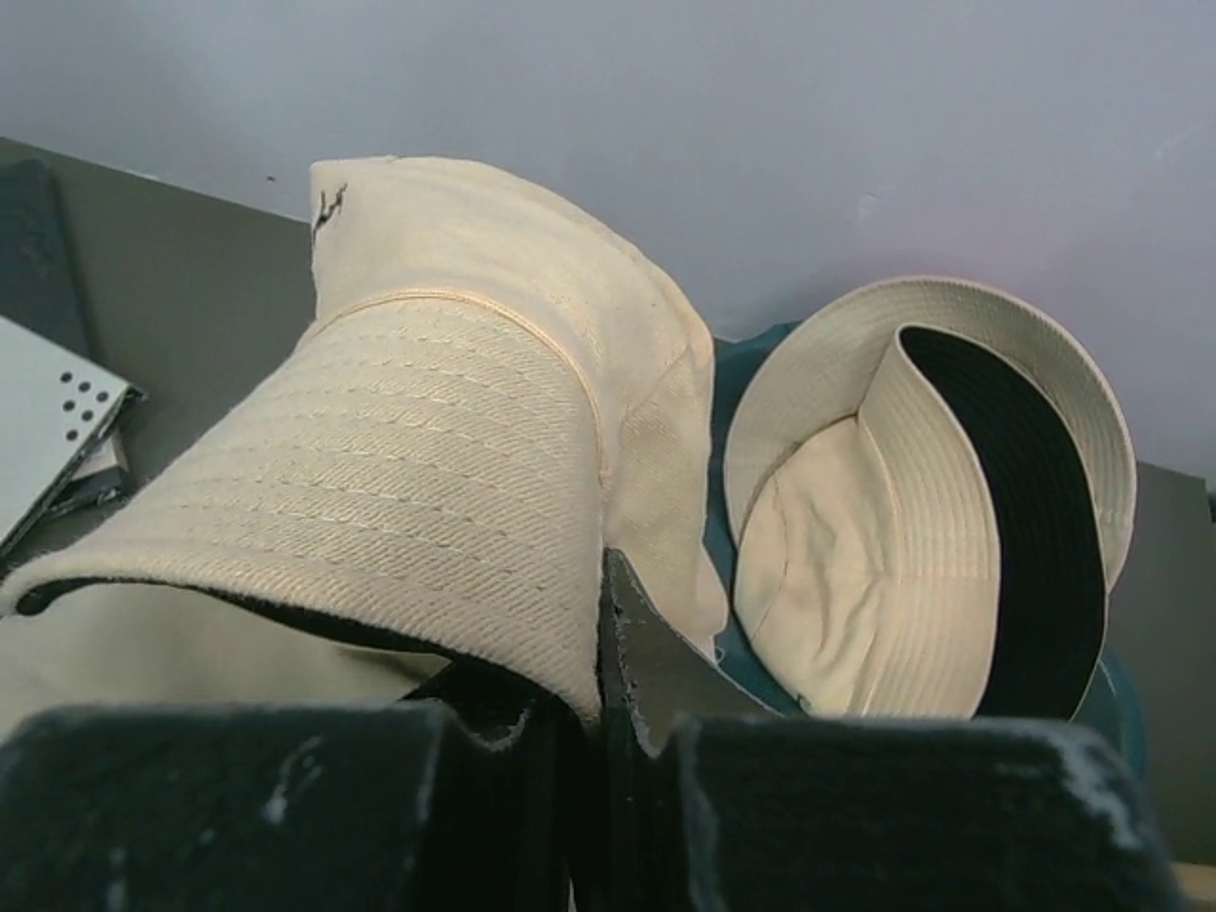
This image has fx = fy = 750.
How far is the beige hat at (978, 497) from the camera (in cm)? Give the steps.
True size ≈ 24.6 cm
Opposite edges: (726, 493), (1132, 500)
Size in pixels = √((1132 − 726)² + (500 − 493)²) = 406 px
Depth = focal length × true size / size in pixels = 750 × 24.6 / 406 = 45.4 cm
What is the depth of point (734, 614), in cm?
52.2
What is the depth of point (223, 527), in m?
0.08
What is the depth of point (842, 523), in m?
0.51
